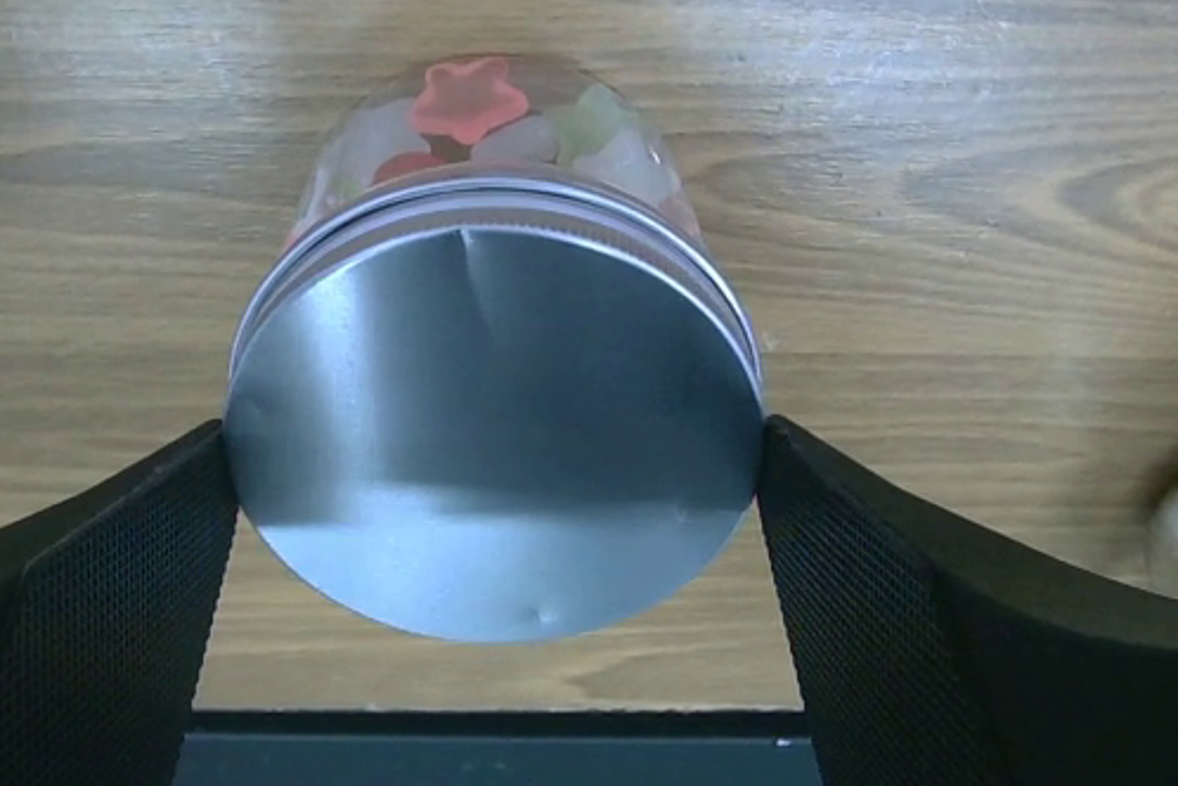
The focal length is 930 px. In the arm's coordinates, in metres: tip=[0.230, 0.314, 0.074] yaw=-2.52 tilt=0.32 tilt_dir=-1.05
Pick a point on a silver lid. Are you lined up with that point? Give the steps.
Silver lid: pixel (495, 398)
Going straight down, the gripper lands at: (493, 442)
Error right in the picture ≈ 0.000 m
Error up in the picture ≈ 0.016 m
Picture right, in the arm's axes = (cos(yaw), sin(yaw)) = (cos(-2.52), sin(-2.52)) = (-0.813, -0.582)
Picture up, in the arm's axes = (-sin(yaw), cos(yaw)) = (0.582, -0.813)
Move = error right × picture right + error up × picture up = 0.000 × (-0.813, -0.582) + 0.016 × (0.582, -0.813) = (0.009, -0.013) m
Goal = tip + move = (0.230, 0.314) + (0.009, -0.013) = (0.239, 0.301) m
Length of the move = √(0.009² + (-0.013)²) = 0.016 m
Lined up (within 0.02 m)? 0.016 < 0.02, so yes
